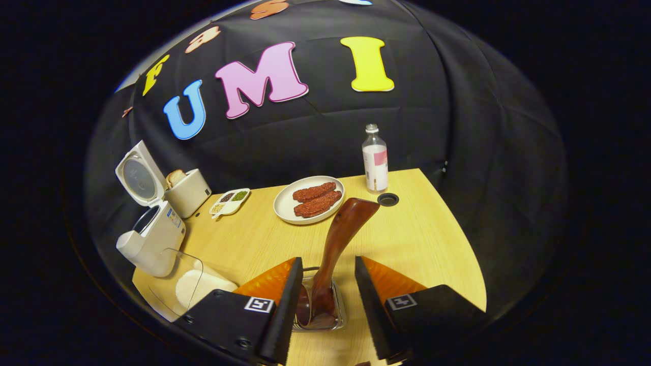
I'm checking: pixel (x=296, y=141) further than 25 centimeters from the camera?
yep
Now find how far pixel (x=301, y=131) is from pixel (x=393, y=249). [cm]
Around 52.0 centimeters, point to point.
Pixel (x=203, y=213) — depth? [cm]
Maybe 53.1 centimeters.
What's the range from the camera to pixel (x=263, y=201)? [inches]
Pixel (x=263, y=201) sits about 20.4 inches away.
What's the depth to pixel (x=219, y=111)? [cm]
Maybe 51.3 centimeters.
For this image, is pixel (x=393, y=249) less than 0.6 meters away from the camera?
yep
